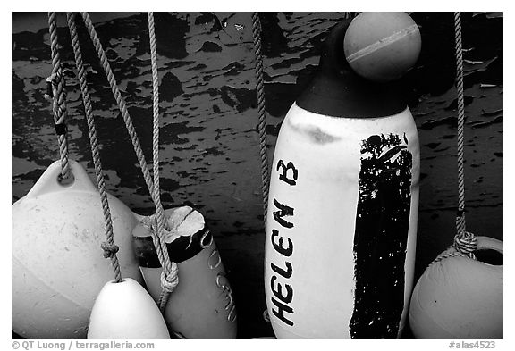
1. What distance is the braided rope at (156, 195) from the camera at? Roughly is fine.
Somewhere near 7 feet.
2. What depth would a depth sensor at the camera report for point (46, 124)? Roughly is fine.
About 8 feet.
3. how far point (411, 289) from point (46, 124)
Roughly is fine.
Close to 3 feet.
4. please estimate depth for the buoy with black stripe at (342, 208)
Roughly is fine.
Somewhere near 7 feet.
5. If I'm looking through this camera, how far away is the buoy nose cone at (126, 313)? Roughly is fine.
It's 7 feet away.
